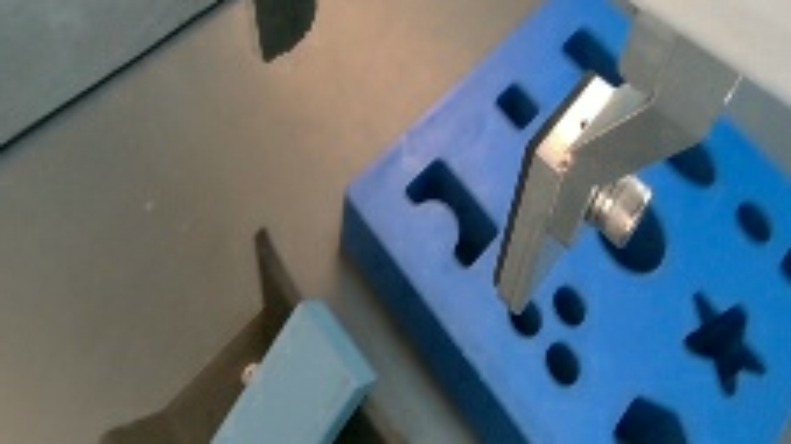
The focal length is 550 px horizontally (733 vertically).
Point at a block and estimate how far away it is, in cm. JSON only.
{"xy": [642, 400], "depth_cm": 28.6}
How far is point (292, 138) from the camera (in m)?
0.382
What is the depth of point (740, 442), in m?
0.279
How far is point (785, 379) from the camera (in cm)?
29.5
